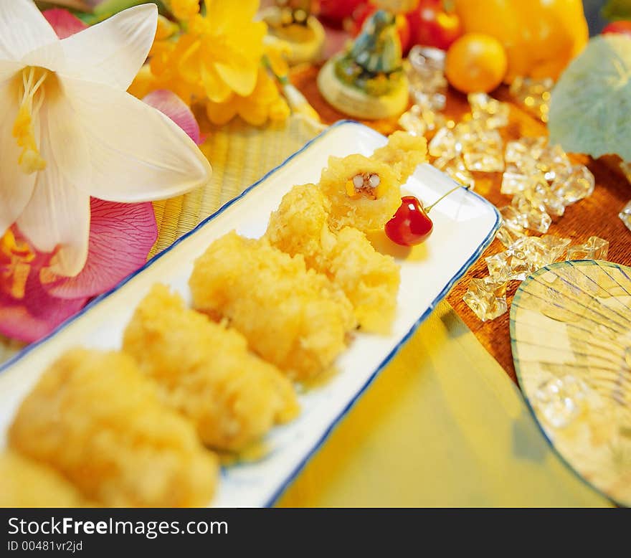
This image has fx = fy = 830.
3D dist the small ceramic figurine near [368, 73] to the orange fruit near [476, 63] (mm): 69
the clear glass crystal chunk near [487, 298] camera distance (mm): 374
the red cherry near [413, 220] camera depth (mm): 359
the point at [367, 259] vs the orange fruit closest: point at [367, 259]
